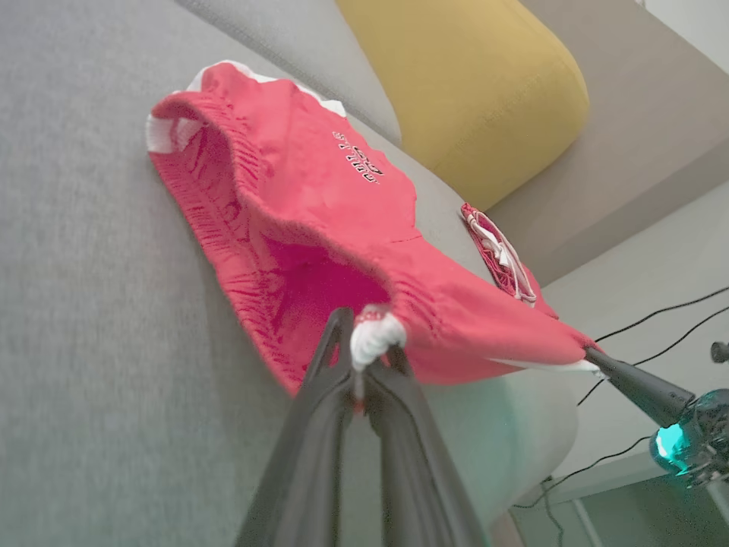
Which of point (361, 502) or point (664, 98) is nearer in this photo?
point (361, 502)

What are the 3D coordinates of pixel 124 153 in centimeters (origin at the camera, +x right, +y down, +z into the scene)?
(-11.6, -5.8, 17.7)

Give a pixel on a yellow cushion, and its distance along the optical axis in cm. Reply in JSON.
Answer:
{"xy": [477, 84], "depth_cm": 78.6}

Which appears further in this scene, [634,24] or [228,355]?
[634,24]

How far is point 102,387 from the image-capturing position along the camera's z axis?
125 millimetres

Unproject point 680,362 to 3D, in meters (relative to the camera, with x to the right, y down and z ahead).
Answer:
(0.757, 0.213, 0.873)

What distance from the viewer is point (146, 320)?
14.6 centimetres

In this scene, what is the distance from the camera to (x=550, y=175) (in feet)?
3.097

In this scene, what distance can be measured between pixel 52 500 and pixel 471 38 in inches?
38.18

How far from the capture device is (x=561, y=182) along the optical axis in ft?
3.040

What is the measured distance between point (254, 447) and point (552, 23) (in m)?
1.208

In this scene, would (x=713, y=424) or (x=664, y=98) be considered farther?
(x=664, y=98)

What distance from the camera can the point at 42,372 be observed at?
0.114m

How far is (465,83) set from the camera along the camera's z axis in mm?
802

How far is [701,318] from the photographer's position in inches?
34.01

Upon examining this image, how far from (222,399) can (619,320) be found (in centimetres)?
111.7

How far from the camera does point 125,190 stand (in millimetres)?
168

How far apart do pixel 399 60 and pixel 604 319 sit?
0.869 m
